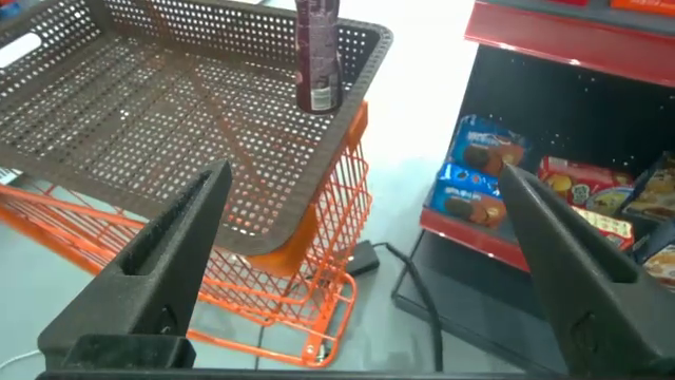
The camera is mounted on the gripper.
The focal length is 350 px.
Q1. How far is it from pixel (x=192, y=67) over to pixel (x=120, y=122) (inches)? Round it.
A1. 6 in or so.

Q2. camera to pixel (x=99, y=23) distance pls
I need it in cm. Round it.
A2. About 57 cm.

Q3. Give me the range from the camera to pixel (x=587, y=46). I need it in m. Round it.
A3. Around 0.34 m.

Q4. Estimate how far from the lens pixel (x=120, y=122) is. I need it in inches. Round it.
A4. 18 in, roughly.

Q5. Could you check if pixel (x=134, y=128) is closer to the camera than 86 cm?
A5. yes

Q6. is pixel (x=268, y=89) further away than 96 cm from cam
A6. no

